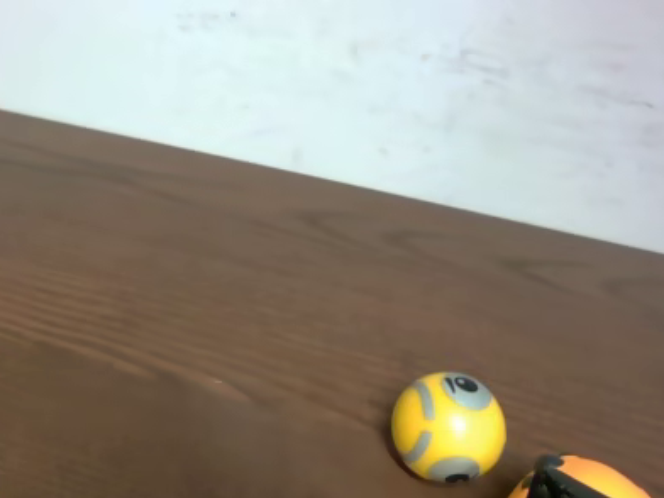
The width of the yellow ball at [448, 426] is 2 in.
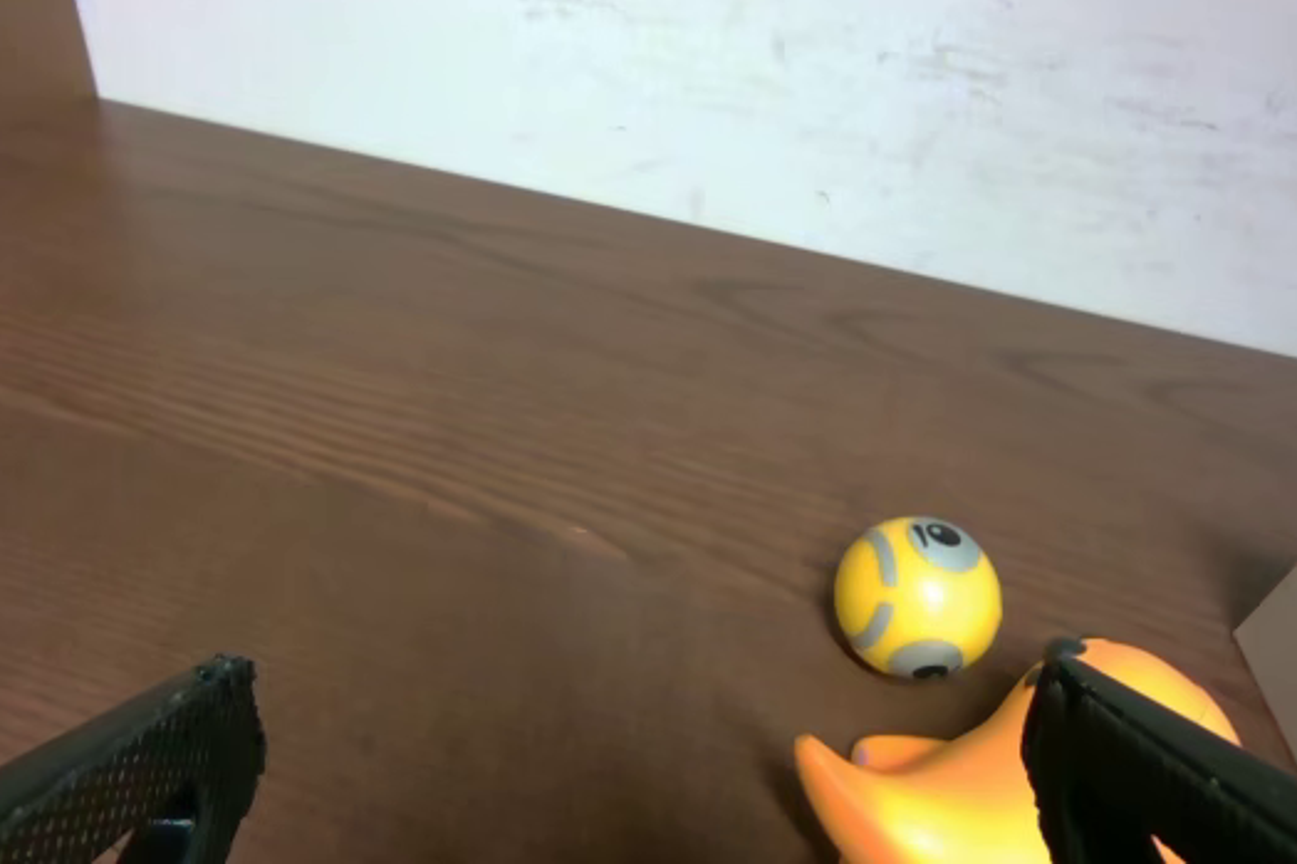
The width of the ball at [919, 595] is 2 in.
